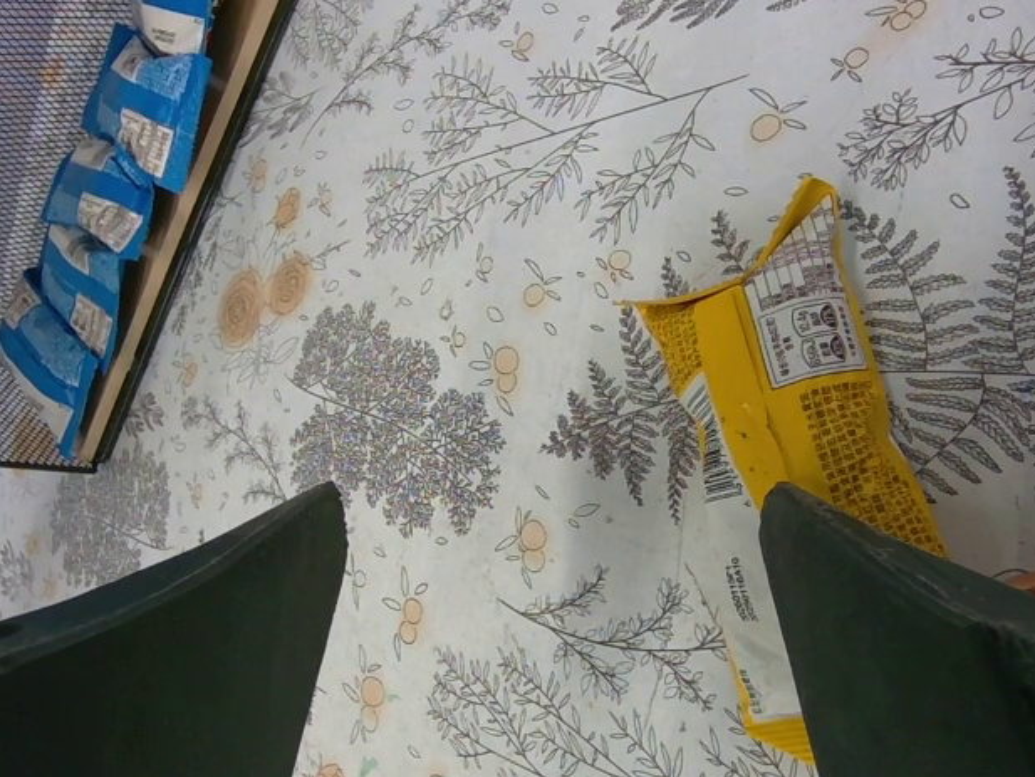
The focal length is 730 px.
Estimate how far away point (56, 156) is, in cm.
54.9
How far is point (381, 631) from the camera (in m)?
0.268
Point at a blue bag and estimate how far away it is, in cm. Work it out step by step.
Location: (146, 101)
Endpoints: (127, 168), (168, 56)
Span in the image = √((168 − 127)² + (168 − 56)²) = 119 px
Physical span ≈ 6.0 cm
Distance = focal length × physical span / span in the image = 730 × 6.0 / 119 = 36.8 cm
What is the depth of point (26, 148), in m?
0.591
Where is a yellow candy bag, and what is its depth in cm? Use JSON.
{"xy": [772, 376], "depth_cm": 16.1}
